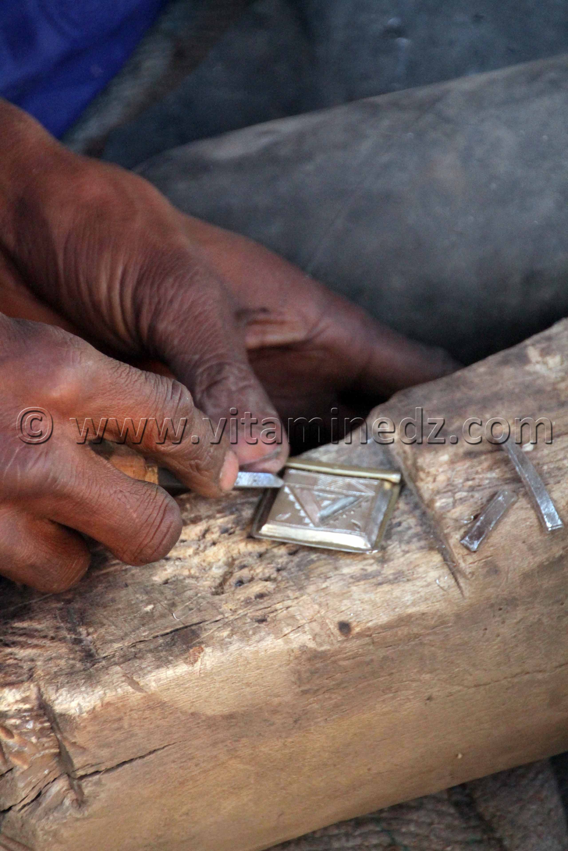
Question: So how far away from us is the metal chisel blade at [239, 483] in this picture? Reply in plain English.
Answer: Its depth is about 344 millimetres.

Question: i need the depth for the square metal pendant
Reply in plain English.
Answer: Roughly 337 millimetres from the viewpoint.

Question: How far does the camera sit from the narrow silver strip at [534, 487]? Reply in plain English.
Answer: That's 327 millimetres.

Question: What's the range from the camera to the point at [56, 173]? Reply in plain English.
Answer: The point at [56, 173] sits about 383 millimetres away.

